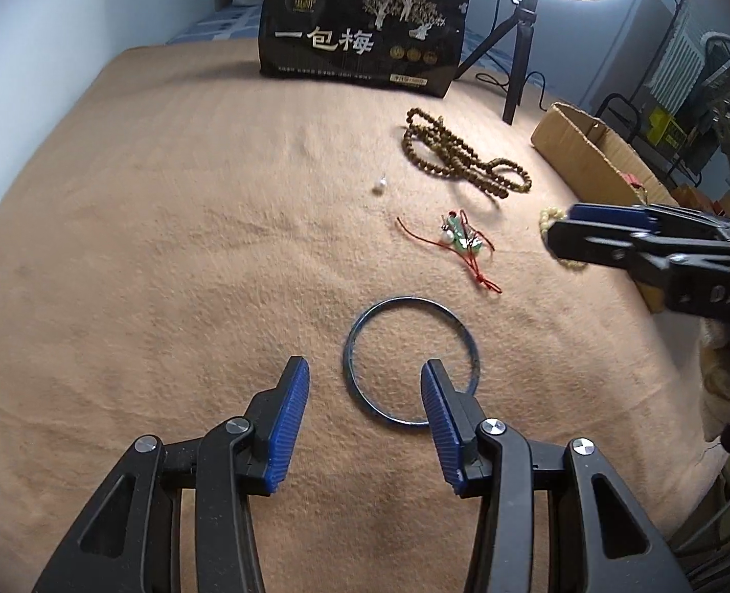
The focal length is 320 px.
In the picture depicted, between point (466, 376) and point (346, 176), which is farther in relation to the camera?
point (346, 176)

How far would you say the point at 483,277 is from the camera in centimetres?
18.8

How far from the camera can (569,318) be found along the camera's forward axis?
0.189m

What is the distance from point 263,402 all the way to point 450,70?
39.6 cm

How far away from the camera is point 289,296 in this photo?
0.160m

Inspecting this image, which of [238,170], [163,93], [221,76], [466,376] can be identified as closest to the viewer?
[466,376]

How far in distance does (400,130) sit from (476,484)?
283 millimetres

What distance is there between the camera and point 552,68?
133.3cm

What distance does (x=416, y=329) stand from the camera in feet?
0.541

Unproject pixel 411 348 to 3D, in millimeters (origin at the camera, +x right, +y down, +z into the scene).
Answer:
(24, 27, 159)

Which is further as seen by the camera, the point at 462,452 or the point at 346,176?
the point at 346,176

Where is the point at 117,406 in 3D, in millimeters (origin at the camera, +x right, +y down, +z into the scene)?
(-120, 55, 112)

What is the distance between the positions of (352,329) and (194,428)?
0.301ft

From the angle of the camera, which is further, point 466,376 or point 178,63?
point 178,63

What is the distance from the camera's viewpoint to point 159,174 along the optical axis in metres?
0.183

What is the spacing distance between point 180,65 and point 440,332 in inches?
18.23

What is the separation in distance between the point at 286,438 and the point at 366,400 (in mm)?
63

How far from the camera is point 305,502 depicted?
0.114 meters

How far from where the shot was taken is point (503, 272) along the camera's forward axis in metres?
0.196

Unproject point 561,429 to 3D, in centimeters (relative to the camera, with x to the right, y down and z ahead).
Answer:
(11.7, 8.0, 14.9)

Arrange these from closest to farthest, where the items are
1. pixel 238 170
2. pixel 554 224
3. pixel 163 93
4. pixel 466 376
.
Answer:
pixel 554 224, pixel 466 376, pixel 238 170, pixel 163 93

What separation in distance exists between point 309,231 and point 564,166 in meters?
0.295

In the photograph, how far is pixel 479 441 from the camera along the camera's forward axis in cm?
7.5
